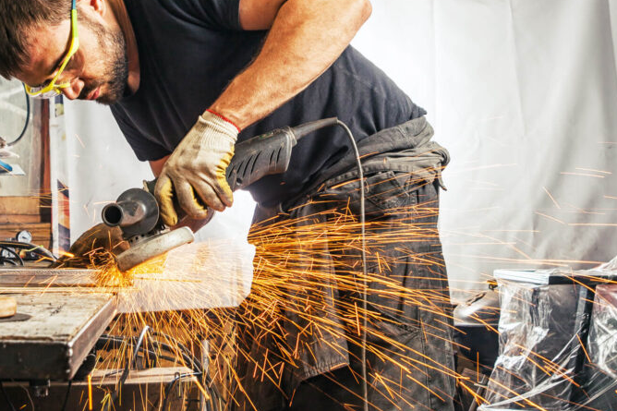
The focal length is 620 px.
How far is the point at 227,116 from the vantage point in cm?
129

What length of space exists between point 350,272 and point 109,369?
1216mm

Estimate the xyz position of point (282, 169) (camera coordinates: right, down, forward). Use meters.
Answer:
(-0.06, -0.08, 1.35)

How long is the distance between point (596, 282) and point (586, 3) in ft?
6.52

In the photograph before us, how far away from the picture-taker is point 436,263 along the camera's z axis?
57.5 inches

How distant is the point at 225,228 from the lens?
345 centimetres

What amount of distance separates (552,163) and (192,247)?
2.08 meters

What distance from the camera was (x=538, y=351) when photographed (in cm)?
257

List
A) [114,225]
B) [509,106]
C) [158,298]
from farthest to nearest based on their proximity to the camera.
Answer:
[509,106], [158,298], [114,225]

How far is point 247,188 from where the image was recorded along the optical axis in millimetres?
1551

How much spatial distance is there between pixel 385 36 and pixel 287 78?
2460 millimetres

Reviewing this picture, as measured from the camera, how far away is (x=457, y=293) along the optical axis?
139 inches

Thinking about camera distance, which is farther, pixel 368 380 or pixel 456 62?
pixel 456 62

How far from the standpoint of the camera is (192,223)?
1.91m

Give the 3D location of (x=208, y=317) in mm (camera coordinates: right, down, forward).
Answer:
(-407, 456, 2522)

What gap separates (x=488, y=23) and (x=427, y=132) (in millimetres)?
2350

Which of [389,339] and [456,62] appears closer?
[389,339]

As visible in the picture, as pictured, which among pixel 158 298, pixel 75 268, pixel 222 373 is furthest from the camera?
pixel 222 373

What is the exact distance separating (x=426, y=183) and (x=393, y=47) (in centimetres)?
227

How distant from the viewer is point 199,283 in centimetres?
239

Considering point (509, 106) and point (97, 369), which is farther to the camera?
point (509, 106)

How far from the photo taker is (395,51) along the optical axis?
3.61m

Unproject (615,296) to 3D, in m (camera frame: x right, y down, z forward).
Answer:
(1.19, 0.35, 2.37)
